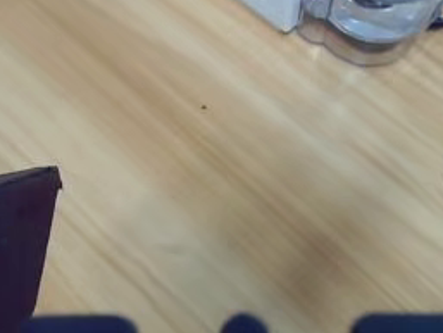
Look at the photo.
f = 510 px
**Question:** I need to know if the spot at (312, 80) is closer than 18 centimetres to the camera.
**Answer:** No

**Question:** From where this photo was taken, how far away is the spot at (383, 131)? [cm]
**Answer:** Roughly 31 centimetres from the viewpoint.

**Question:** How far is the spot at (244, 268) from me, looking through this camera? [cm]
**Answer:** Around 28 centimetres.

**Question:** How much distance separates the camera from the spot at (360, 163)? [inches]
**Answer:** Approximately 12 inches.

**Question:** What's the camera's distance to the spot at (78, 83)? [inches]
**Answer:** Looks like 13 inches.

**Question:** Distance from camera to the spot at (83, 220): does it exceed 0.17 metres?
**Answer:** Yes

